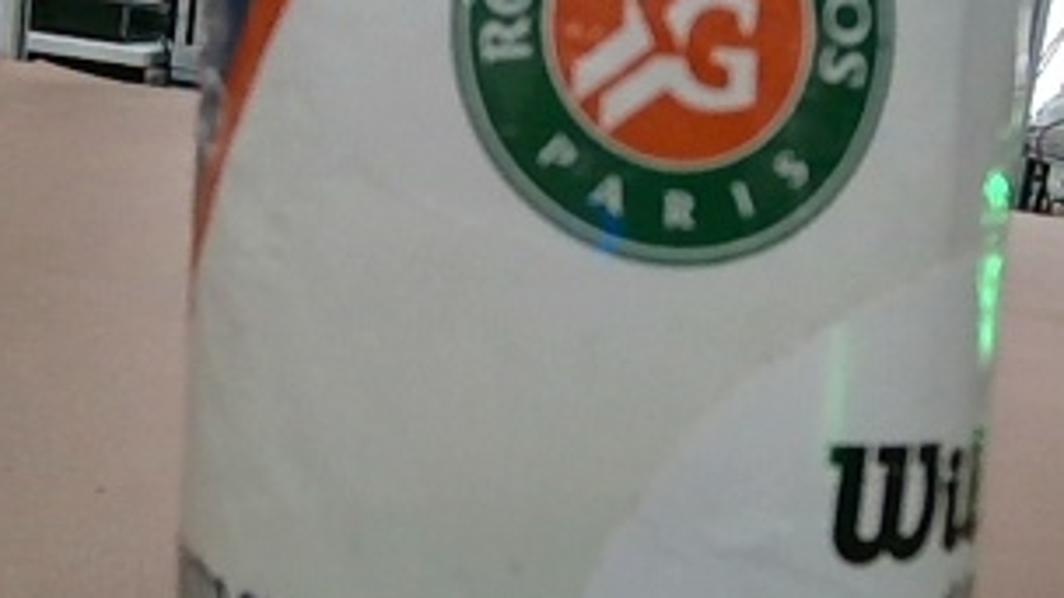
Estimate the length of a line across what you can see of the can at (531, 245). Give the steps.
Real size ≈ 6.0 cm
Edges: (197, 229), (998, 269)
Size in pixels = √((998 − 197)² + (269 − 229)²) = 802 px
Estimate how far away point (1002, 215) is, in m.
0.104
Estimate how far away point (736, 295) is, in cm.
9.1
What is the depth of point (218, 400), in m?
0.100
